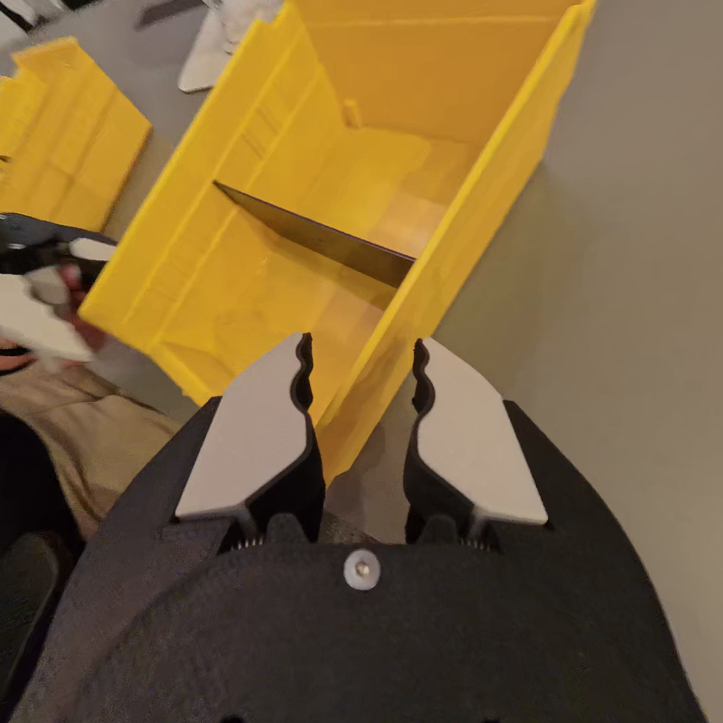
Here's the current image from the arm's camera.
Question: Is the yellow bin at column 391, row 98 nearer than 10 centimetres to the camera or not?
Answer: no

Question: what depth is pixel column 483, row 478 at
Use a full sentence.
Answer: The camera sees pixel column 483, row 478 at a depth of 6.8 centimetres.

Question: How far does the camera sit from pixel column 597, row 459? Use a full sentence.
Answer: From where the picture was taken, pixel column 597, row 459 is about 16.8 centimetres away.

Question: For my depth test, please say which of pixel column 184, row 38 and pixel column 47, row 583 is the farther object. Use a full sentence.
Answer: Between pixel column 47, row 583 and pixel column 184, row 38, the one that lies farther from the camera is pixel column 184, row 38.

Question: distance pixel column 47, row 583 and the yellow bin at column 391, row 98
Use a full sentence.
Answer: The yellow bin at column 391, row 98 lies at a distance from pixel column 47, row 583 of about 45.7 centimetres.

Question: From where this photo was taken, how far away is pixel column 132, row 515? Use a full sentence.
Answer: Pixel column 132, row 515 lies at roughly 6.0 centimetres from the camera.

